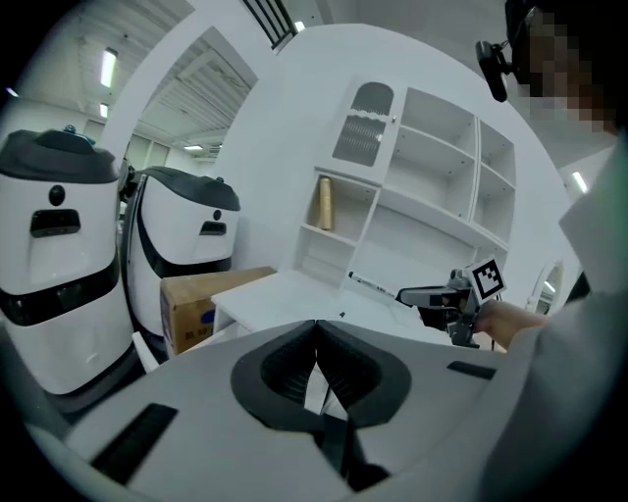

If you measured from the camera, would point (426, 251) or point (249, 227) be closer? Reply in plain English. Point (426, 251), I think.
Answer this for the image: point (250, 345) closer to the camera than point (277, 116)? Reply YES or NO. YES.
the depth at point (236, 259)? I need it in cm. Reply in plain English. Around 108.8 cm.
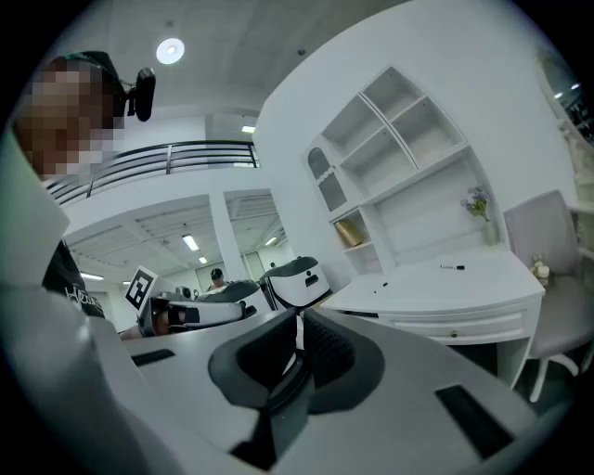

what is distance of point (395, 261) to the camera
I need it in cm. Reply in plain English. Roughly 93.3 cm.
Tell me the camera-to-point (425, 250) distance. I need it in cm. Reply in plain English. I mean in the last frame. Around 76.7 cm.
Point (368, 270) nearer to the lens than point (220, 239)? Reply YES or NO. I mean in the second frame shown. YES.
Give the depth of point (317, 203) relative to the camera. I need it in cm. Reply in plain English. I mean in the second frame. Maybe 152.0 cm.
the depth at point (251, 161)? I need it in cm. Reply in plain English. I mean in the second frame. Depth: 251.1 cm.
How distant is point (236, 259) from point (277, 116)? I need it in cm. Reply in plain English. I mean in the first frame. Roughly 121.6 cm in a straight line.
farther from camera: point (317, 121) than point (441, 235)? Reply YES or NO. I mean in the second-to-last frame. YES.
